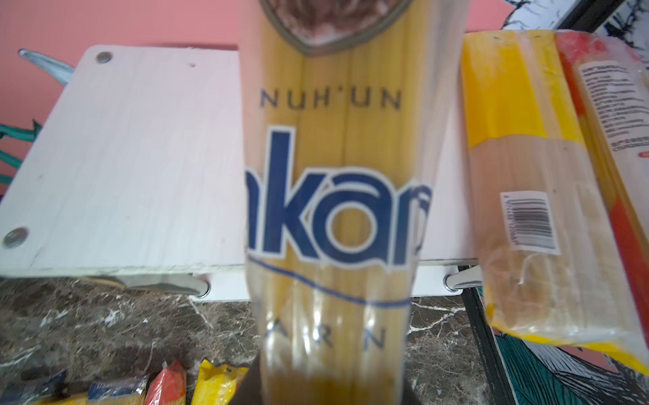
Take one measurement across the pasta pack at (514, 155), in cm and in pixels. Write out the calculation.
Physical span ≈ 25.3 cm
Edge pixels: (478, 32), (570, 344)
Apparent span = √((570 - 478)² + (344 - 32)²) = 325 px
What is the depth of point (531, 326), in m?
0.119
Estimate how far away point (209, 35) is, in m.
0.307
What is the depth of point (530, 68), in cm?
19.4
